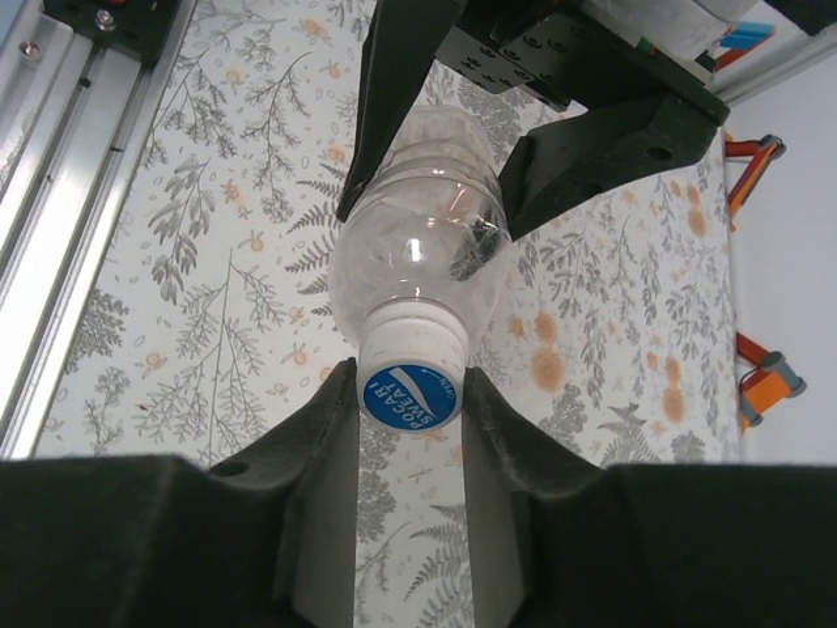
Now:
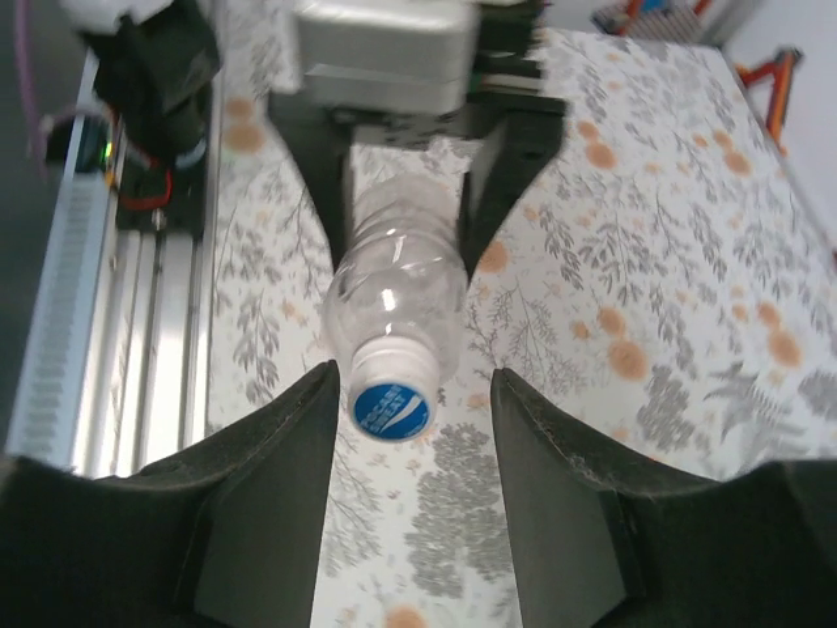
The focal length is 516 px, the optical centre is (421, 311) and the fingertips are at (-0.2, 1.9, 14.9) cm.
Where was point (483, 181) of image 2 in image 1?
[573, 156]
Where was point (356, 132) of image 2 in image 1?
[446, 35]
